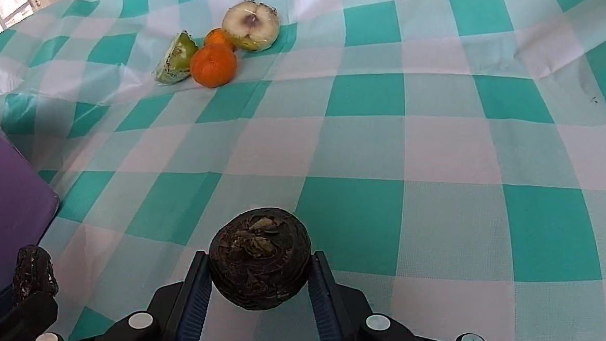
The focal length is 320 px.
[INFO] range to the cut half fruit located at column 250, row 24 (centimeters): 31.8
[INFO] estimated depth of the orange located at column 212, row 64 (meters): 0.279
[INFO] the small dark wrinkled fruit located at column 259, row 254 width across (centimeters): 3.9
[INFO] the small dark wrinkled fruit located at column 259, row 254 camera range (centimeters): 11.2
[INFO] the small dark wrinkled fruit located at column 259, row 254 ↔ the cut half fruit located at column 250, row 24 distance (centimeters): 28.6
